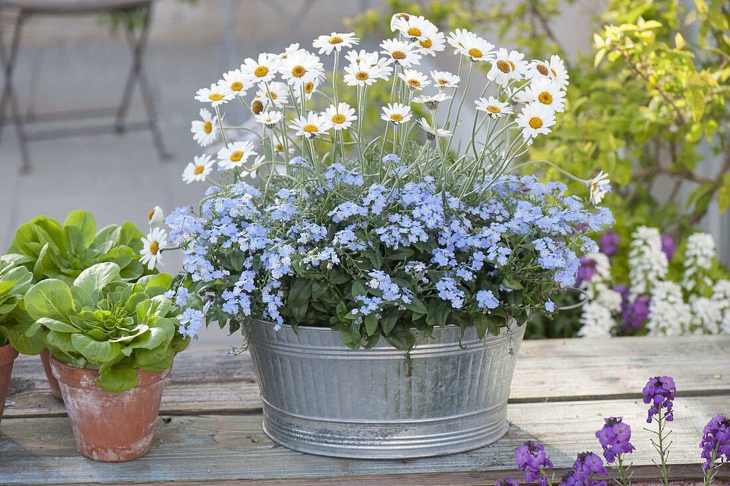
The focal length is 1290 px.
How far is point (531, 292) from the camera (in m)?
1.32
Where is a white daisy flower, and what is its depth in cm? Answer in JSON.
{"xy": [471, 45], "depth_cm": 130.4}
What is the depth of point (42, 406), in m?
1.49
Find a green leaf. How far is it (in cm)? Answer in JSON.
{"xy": [95, 348], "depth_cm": 124.6}
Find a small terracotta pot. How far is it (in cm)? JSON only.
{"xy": [110, 413], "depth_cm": 130.8}
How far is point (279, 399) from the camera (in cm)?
136.3
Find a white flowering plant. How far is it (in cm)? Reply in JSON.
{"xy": [380, 192], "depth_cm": 130.7}
